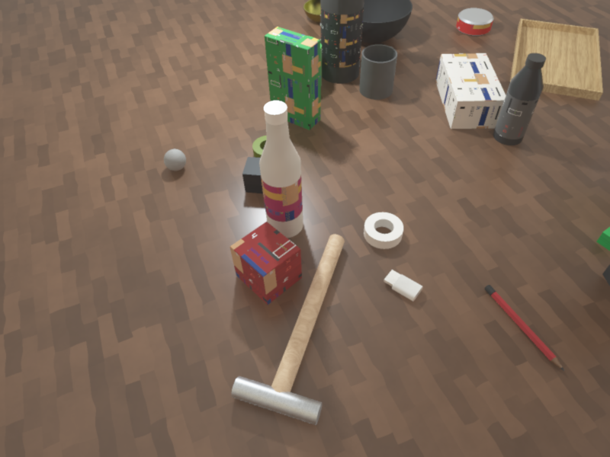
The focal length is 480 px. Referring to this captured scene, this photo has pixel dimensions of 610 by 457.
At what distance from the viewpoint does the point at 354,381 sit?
2.048ft

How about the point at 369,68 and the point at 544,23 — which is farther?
the point at 544,23

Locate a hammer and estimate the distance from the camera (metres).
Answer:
(295, 351), 0.626 metres

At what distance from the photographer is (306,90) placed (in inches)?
35.43

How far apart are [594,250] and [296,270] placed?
46.7 centimetres

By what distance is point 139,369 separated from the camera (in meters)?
0.642

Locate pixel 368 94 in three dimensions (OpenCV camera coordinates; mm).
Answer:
(135, -286, 1027)

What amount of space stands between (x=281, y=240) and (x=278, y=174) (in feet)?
0.305

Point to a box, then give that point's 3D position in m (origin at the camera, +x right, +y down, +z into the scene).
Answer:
(294, 75), at (-0.019, -0.284, 0.892)

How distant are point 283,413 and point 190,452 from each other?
0.387 ft

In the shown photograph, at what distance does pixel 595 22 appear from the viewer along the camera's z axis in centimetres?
122.8

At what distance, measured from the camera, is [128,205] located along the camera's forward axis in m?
0.843

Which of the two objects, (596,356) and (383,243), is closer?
(596,356)

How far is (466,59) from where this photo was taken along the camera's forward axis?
1.004 m

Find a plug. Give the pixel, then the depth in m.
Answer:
(403,285), 0.704 m

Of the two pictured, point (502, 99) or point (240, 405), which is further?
point (502, 99)

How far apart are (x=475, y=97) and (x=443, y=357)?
1.712 ft

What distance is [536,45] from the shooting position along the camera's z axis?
3.792 feet

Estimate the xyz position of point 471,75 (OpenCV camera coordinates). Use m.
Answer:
(0.334, -0.308, 0.966)

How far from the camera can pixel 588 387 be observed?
611 mm
